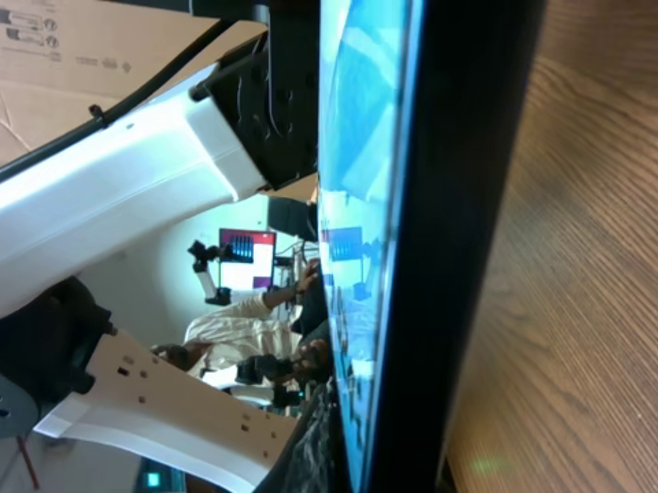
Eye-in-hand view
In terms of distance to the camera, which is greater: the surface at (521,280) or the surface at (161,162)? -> The surface at (521,280).
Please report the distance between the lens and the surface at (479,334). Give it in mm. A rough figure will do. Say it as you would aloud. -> Three hundred seventy-eight millimetres.
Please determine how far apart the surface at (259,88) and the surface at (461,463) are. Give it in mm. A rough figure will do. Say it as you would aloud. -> Three hundred sixty-four millimetres.
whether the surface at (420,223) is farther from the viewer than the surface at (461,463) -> No.
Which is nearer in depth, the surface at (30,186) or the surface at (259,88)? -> The surface at (259,88).
